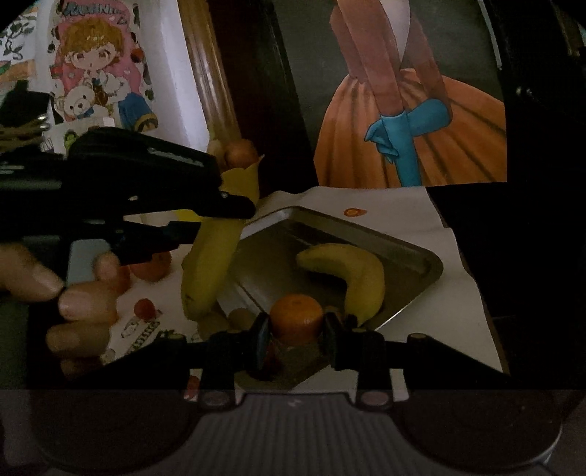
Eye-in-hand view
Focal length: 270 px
How far back from the lens is pixel [69, 313]? Answer in cm.
About 7.7 cm
Tell me which of pixel [330, 254] and pixel [410, 300] is more distant from the lens.
Pixel [330, 254]
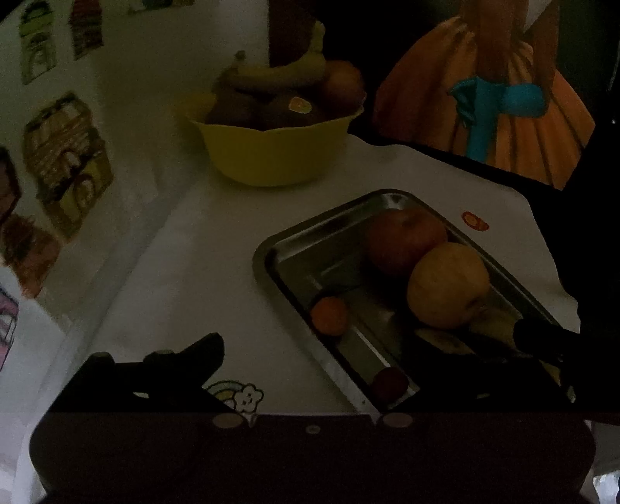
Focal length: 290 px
How far back from the lens is pixel [423, 242]? Answer in cm.
About 22.1 cm
Tell me which of pixel [241, 349] and pixel [313, 164] is more distant from the lens.
Pixel [313, 164]
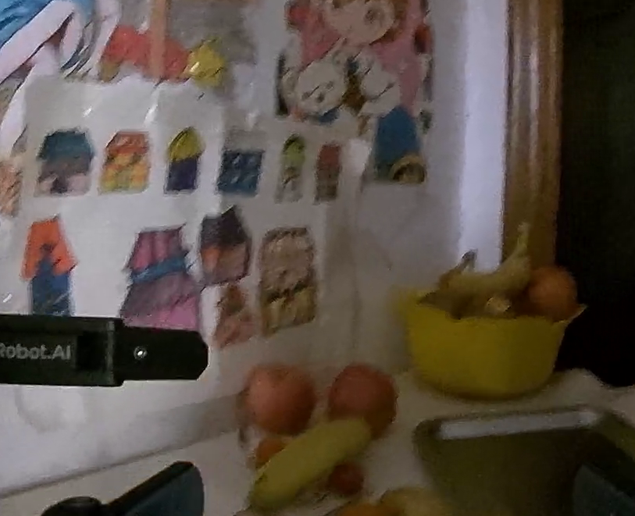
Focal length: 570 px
How far back from the lens is pixel [506, 49]? Answer in cm.
About 71.6 cm
Tell me which of pixel [341, 88] and pixel [427, 218] is more distant from the lens.
Pixel [427, 218]
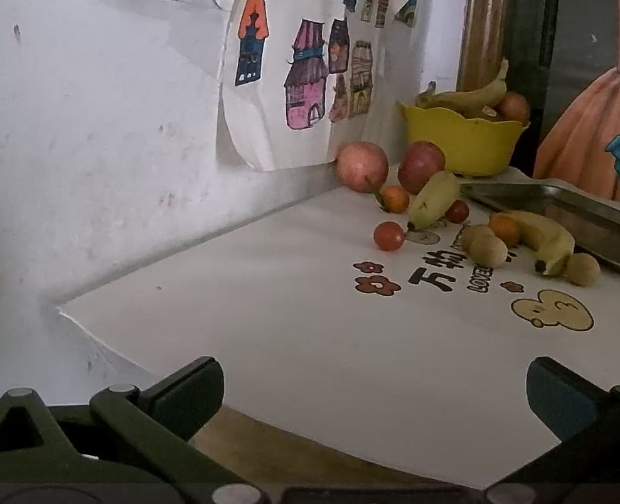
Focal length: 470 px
How far back from the lens is pixel [273, 343]? Answer in cm.
About 23.8 cm
Tell me which of pixel [12, 402] and pixel [38, 147] is more distant from the lens.
Pixel [38, 147]
